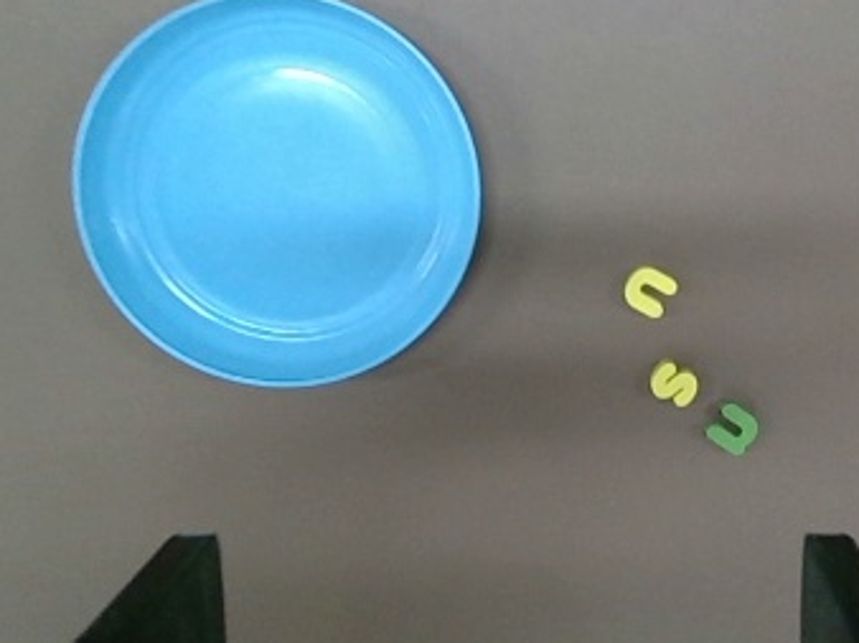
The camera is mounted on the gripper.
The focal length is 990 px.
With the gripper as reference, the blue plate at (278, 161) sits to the left.
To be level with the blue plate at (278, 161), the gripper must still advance 13.4 in.
